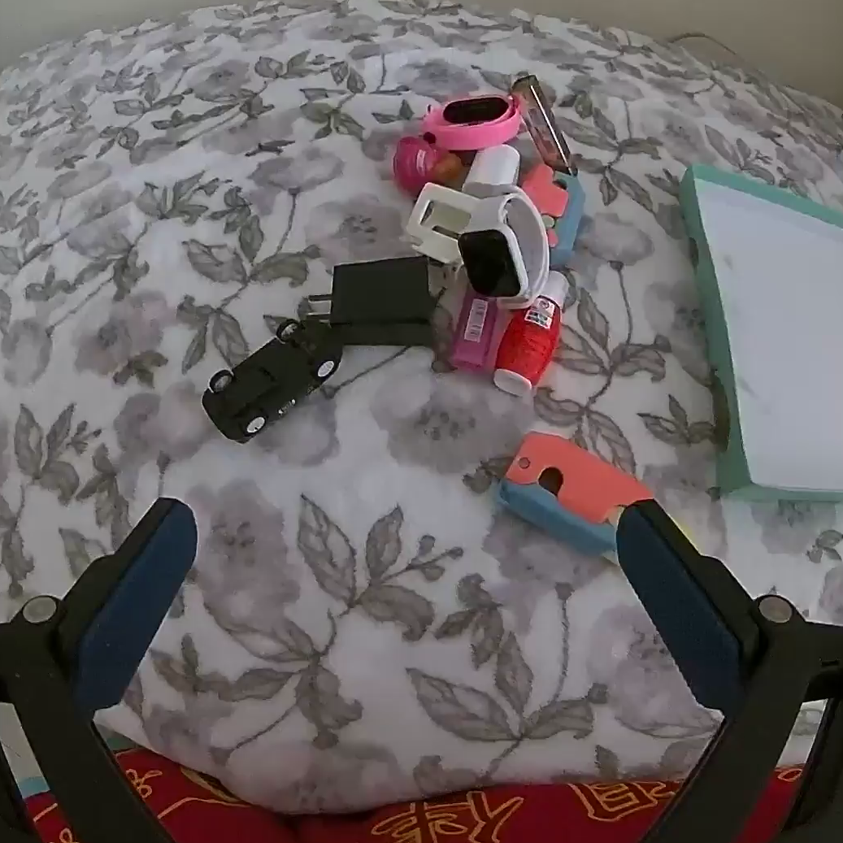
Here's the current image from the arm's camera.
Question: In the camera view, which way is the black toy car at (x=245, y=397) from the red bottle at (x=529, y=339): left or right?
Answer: Left

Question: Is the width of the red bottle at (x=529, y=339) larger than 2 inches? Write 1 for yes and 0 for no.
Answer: 0

